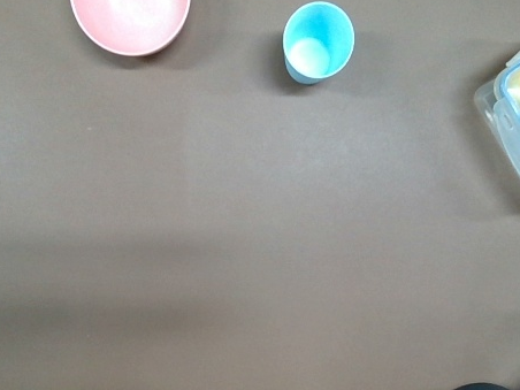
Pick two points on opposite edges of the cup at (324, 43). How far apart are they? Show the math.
Physical size ≈ 8.3 cm
Edges: (283, 43), (353, 43)
Size in pixels = 353 - 283 = 70 px
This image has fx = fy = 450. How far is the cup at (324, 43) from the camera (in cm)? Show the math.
Distance = focal length * physical size / size in pixels = 450 * 8.3 / 70 = 53.4 cm
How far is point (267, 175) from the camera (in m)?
0.578
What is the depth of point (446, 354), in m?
0.620
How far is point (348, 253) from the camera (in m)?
0.595
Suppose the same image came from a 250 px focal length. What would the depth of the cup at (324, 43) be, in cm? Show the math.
Distance = focal length * physical size / size in pixels = 250 * 8.3 / 70 = 29.6 cm
